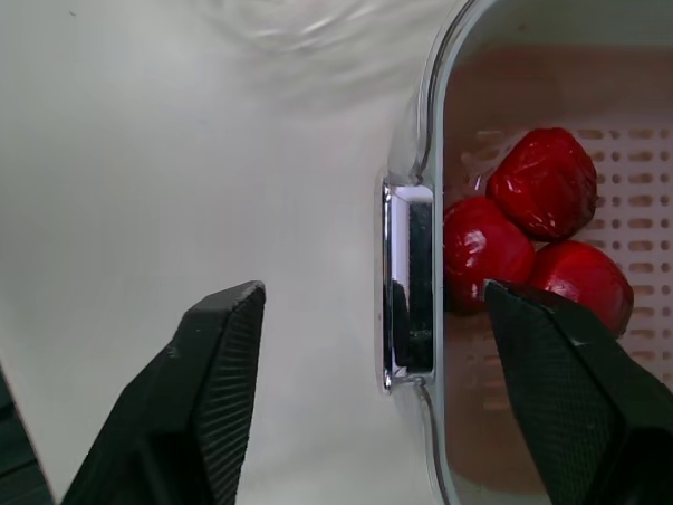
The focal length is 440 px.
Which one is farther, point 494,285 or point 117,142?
point 117,142

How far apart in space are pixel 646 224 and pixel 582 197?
0.049 meters

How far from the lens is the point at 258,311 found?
0.098m

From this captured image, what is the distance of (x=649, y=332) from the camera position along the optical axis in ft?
0.489

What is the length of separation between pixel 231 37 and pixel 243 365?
0.127 m

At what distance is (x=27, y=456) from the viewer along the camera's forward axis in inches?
6.37

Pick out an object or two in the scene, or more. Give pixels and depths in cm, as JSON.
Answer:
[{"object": "cherries", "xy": [545, 180], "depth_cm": 12.0}, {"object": "metal handle", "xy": [411, 285], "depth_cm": 9.1}, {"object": "colander", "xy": [651, 191], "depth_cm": 15.0}]

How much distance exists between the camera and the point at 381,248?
0.096 m

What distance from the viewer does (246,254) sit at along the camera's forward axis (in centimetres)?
16.0

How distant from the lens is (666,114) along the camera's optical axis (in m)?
0.148

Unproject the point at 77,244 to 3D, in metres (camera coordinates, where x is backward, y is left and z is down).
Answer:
(-0.158, 0.094, -0.003)

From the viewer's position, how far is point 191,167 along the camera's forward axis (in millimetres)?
159

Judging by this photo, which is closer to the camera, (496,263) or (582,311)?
(582,311)

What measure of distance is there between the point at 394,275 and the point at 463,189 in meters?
0.065

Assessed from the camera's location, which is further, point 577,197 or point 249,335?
point 577,197

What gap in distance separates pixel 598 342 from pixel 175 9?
0.553 ft

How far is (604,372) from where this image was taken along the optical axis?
2.45 inches

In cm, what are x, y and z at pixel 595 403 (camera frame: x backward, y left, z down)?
(-6.1, -3.7, 2.1)
